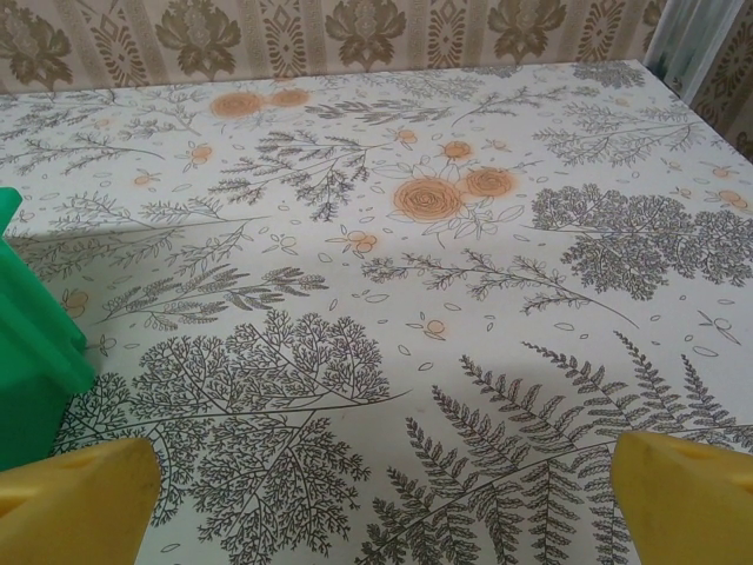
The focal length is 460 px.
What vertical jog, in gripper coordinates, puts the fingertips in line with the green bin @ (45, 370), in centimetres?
2.6 down
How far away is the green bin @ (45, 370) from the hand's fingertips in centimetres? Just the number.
14.1
